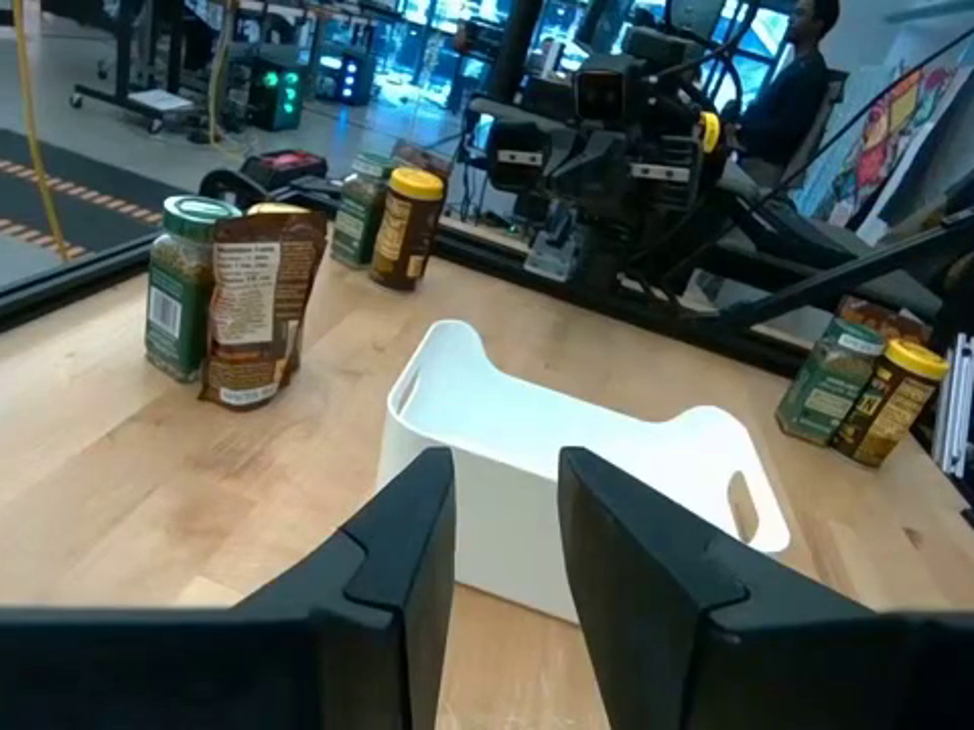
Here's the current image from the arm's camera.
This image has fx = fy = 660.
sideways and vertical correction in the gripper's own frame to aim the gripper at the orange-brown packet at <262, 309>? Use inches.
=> Move the gripper 4.7 inches to the left and 1.7 inches down.
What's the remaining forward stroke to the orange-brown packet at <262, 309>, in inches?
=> 11.1 inches ahead.
